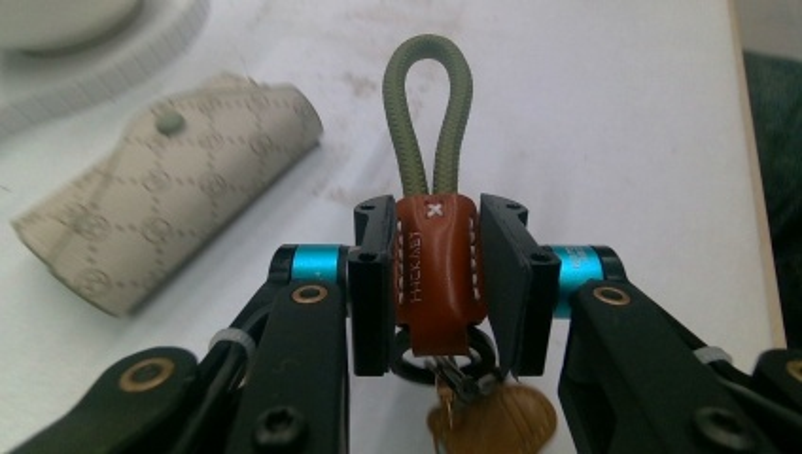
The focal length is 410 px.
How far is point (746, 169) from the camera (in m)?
0.17
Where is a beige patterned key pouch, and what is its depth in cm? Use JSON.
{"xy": [167, 227], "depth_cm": 14.3}
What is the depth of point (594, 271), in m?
0.08
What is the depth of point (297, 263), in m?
0.09
